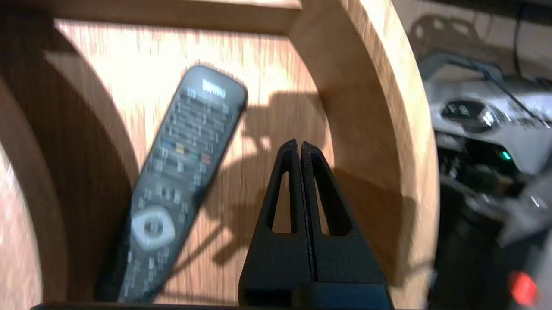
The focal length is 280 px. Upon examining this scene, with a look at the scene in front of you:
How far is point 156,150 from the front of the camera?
0.736ft

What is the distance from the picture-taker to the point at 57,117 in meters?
0.220

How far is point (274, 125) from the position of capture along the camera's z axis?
239 millimetres

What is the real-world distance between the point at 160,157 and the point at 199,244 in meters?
0.086

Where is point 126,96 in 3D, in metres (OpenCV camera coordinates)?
(-0.123, -0.052, 0.228)

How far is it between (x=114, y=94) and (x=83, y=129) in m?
0.039

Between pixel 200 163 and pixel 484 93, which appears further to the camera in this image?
pixel 484 93

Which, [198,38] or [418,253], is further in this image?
[198,38]

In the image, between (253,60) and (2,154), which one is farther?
(253,60)

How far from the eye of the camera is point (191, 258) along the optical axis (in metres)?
0.252

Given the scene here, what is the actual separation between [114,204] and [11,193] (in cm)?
10.8

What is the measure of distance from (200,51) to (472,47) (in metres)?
0.747

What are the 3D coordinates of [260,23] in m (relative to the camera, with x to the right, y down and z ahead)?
(-0.012, -0.098, 0.202)

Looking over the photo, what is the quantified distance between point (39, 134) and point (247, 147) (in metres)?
0.163

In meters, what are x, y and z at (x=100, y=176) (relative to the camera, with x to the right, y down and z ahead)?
(-0.150, 0.015, 0.235)

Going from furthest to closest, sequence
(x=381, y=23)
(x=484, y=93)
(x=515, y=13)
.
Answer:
(x=515, y=13), (x=484, y=93), (x=381, y=23)

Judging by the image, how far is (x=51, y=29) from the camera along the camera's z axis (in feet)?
0.690

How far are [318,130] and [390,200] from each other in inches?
4.00

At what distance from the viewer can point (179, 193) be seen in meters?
0.230

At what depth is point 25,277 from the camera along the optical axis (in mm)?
142

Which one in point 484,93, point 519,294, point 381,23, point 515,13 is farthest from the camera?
point 515,13

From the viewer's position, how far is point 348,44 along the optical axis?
14.2cm

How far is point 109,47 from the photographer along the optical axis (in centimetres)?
21.9
